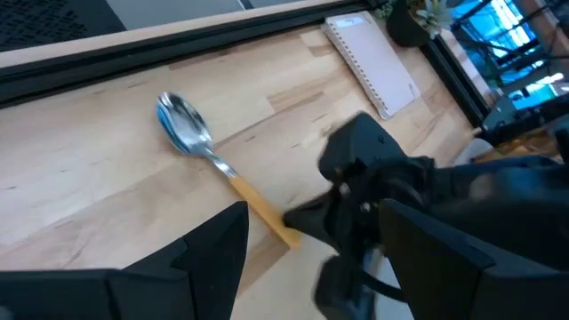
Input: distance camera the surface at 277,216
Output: About 11.8 inches.
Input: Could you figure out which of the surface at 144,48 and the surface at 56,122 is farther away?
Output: That would be the surface at 144,48.
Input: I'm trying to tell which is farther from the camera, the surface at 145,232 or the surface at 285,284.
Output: The surface at 285,284, by depth.
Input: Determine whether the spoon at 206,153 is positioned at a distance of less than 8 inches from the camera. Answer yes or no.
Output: no
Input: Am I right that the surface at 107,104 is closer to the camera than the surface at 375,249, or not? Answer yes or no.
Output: no
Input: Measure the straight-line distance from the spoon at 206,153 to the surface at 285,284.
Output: About 5.9 inches apart.
